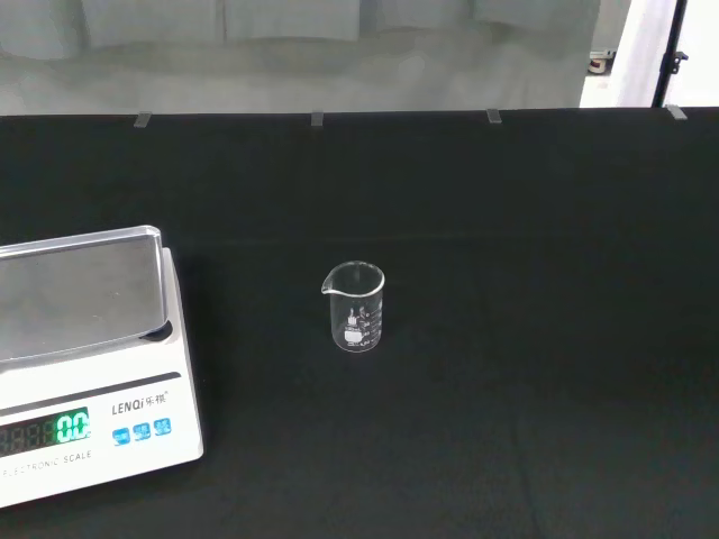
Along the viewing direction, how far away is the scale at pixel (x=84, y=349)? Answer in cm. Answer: Around 58.6 cm
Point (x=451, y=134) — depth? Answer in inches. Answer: Around 39.3 in
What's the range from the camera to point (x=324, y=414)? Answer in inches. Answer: Around 24.2 in
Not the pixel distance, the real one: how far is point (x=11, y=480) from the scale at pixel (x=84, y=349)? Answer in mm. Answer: Around 113 mm
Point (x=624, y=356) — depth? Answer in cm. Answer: Around 67.1 cm
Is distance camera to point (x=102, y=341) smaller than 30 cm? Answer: No
